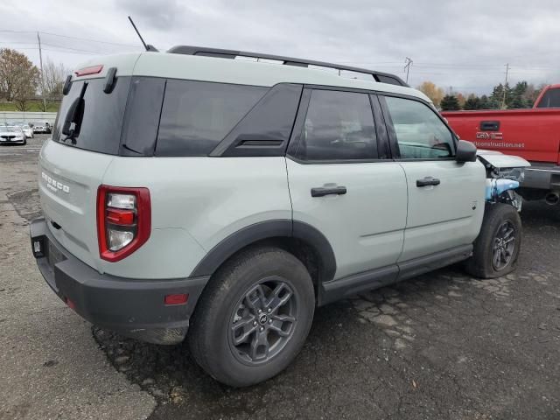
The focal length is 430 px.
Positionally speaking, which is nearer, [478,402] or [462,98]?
[478,402]

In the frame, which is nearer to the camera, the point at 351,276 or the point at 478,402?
the point at 478,402

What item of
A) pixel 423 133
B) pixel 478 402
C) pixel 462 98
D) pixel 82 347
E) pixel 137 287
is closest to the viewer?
pixel 137 287

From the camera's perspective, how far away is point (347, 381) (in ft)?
8.75

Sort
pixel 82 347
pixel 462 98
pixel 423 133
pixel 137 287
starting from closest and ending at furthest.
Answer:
pixel 137 287
pixel 82 347
pixel 423 133
pixel 462 98

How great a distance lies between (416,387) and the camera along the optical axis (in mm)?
2625

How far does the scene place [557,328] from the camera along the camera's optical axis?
3.39 meters

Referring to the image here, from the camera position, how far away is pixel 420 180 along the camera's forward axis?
3.30 meters

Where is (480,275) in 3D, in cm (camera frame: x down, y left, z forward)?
(66, -204, 436)

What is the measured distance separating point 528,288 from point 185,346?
3.33 metres

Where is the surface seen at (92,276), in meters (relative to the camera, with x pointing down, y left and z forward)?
(0.34, 0.96, 2.20)

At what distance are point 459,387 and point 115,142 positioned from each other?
8.03ft

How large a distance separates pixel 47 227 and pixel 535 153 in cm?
604

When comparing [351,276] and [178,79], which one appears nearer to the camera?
[178,79]

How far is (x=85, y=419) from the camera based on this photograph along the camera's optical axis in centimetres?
229

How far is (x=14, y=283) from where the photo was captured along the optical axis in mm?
4055

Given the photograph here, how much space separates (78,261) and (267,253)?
3.47ft

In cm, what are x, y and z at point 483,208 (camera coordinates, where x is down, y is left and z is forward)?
(-1, -193, 406)

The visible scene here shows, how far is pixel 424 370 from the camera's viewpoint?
9.18 ft

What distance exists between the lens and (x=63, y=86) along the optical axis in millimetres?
3021

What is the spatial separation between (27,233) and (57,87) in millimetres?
72327

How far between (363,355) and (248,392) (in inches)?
33.9

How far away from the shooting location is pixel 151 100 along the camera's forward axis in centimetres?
218
